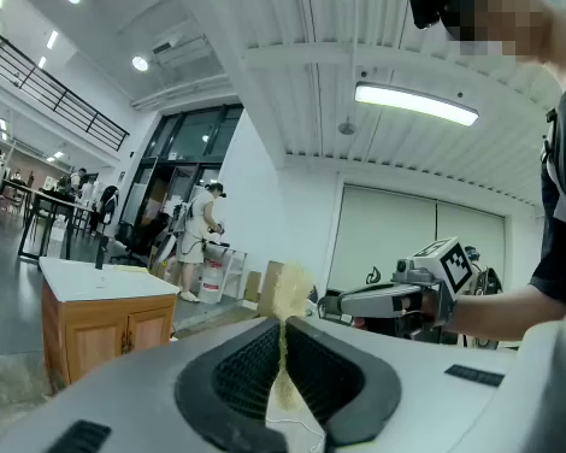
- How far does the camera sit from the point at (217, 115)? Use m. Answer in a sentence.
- Relative to the camera, the point at (217, 115) sits at a depth of 4.44 m.
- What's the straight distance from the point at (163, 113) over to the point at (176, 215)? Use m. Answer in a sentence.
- The real-world distance between the point at (163, 113) and the point at (176, 215) is approximately 5.26 m.
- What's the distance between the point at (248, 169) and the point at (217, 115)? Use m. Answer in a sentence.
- The straight-line distance between the point at (248, 169) and the point at (217, 115) is 2.53 m.
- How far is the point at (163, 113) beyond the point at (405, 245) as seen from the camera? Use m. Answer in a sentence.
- The distance from the camera to the point at (163, 113) exceeds that to the point at (405, 245) by 2.20 m.
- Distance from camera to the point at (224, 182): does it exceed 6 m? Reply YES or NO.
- NO
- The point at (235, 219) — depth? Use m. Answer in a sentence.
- From where the picture was taken, the point at (235, 219) is about 3.22 m away.
